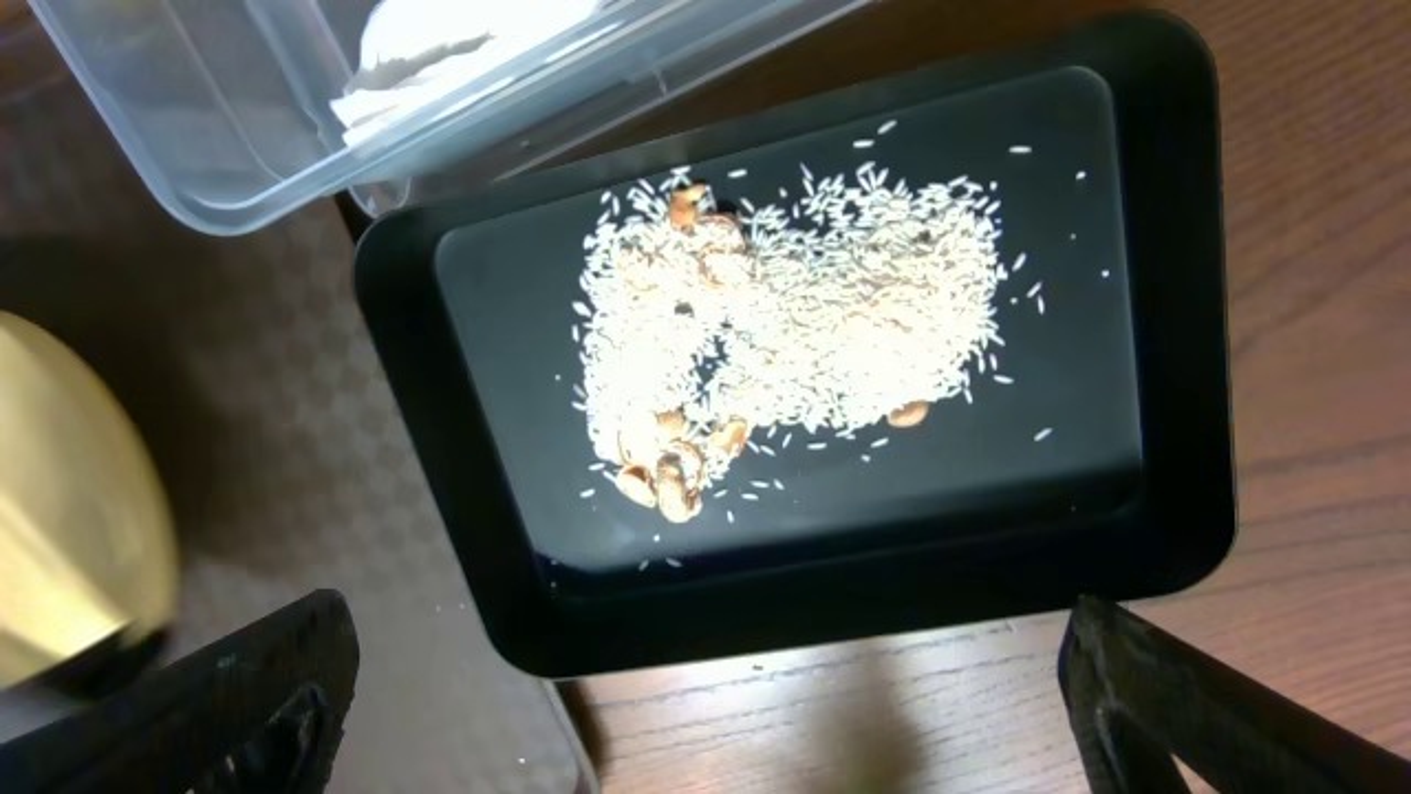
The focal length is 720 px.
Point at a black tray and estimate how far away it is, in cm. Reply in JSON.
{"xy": [986, 521], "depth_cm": 28.5}
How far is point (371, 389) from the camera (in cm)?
29.8
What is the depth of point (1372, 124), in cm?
22.9
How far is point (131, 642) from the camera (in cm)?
28.6
